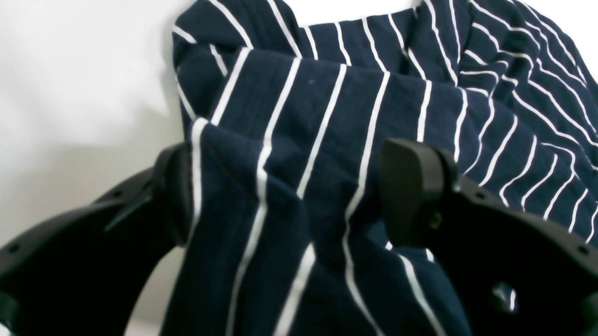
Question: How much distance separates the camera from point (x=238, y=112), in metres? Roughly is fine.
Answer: about 0.11 m

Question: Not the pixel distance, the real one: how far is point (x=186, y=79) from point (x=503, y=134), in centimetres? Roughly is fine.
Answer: about 19 cm

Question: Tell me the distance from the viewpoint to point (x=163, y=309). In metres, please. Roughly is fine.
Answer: about 0.13 m

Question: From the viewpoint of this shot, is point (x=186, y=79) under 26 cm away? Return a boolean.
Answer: true

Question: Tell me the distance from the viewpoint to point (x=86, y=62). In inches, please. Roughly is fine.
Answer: about 6 in

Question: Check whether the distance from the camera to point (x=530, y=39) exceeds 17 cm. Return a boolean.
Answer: true

